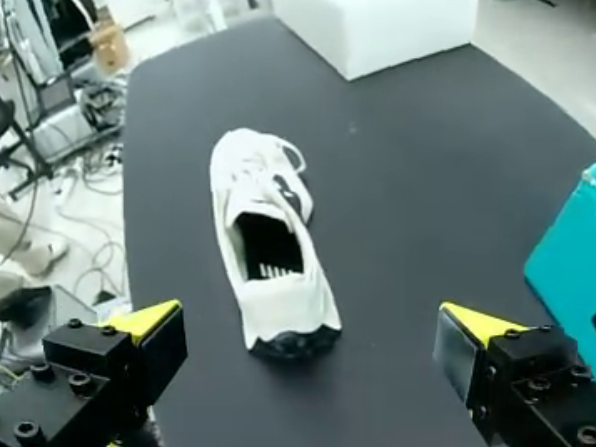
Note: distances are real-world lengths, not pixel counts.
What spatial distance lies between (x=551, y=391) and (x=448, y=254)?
12.65 inches

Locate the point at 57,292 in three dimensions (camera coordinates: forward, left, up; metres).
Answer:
(0.925, 0.764, -0.241)

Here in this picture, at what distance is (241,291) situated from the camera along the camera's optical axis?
0.26 metres

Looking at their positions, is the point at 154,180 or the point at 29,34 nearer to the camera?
the point at 154,180

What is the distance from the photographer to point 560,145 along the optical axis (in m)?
0.41

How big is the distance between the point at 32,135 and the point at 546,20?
3.89m

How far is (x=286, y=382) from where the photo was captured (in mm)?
311

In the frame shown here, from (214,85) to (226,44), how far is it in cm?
18.1

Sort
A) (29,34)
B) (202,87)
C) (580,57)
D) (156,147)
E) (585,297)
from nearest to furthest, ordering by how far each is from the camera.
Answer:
(585,297) < (156,147) < (202,87) < (29,34) < (580,57)

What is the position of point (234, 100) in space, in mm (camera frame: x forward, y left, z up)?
(576, 111, 209)

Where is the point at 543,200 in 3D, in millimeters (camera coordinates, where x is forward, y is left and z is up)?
(372, -312, 21)

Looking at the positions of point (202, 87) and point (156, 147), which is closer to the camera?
point (156, 147)

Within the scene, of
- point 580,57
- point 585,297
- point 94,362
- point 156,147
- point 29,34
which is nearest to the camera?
point 94,362

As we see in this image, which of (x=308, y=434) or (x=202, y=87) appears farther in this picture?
(x=202, y=87)

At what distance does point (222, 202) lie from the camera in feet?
1.09

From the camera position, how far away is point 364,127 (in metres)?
0.49

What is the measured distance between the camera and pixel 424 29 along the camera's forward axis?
0.53m

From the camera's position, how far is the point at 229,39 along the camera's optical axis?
73.4 centimetres

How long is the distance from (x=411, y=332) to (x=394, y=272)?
68 mm

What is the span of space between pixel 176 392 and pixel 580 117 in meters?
2.16

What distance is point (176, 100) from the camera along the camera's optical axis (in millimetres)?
610

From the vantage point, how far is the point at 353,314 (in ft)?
1.12

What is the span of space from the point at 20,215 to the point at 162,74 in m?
1.63
